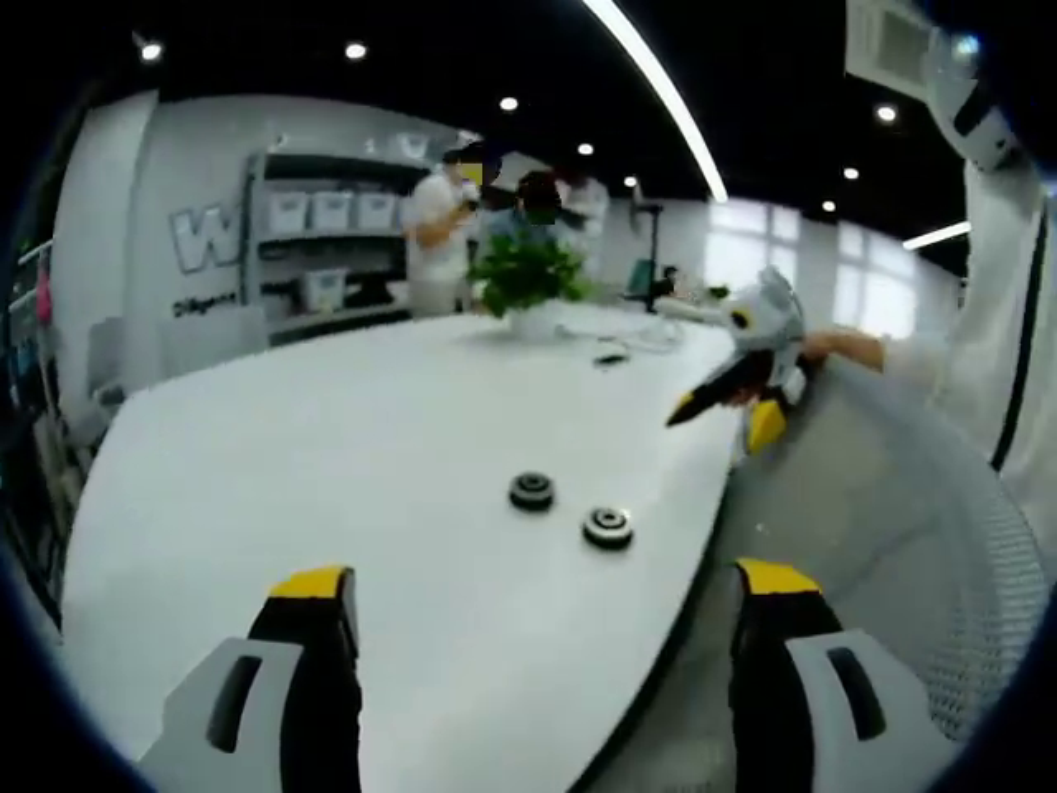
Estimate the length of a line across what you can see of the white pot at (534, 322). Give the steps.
Physical span ≈ 13.2 cm
Opposite edges: (511, 321), (557, 321)
Span in the image = 557 - 511 = 46 px
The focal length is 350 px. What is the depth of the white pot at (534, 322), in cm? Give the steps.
Depth = focal length * physical span / span in the image = 350 * 13.2 / 46 = 100.4 cm
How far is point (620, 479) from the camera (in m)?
0.37
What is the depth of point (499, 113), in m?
2.87
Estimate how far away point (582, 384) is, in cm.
66.2
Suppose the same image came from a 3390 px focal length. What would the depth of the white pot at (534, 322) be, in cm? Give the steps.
Depth = focal length * physical span / span in the image = 3390 * 13.2 / 46 = 972.8 cm
